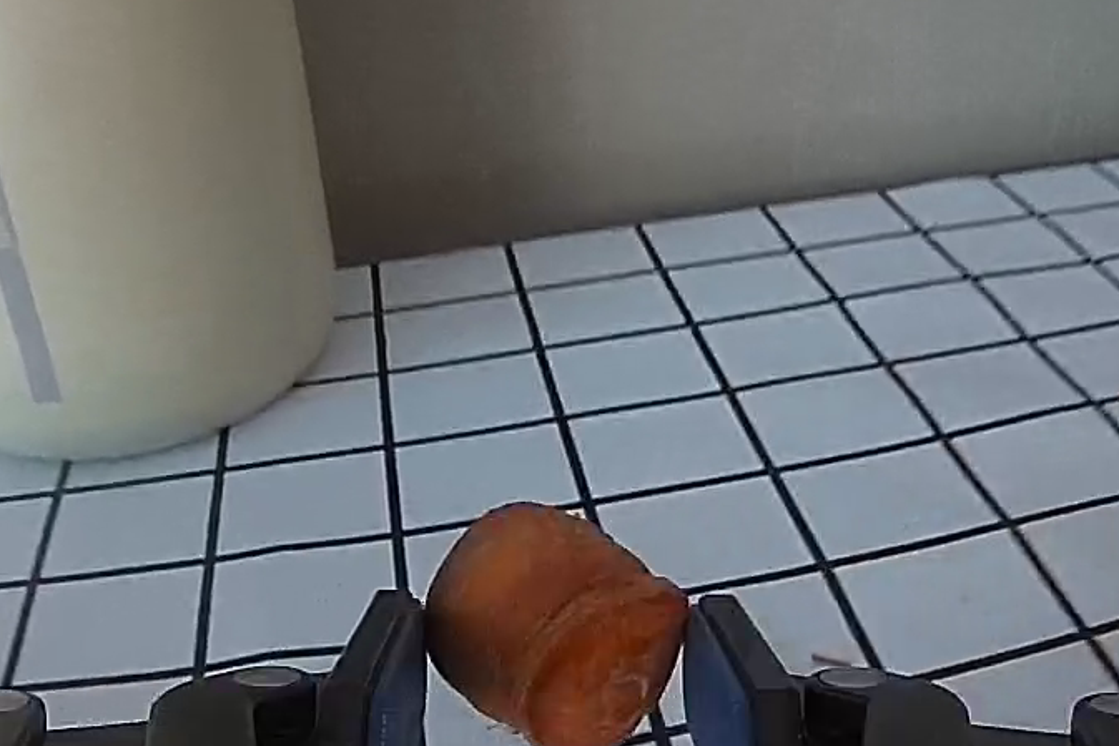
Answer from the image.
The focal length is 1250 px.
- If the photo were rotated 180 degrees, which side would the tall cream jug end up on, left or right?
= right
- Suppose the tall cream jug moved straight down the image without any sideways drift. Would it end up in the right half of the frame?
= no
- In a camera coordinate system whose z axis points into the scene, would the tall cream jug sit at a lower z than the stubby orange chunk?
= no
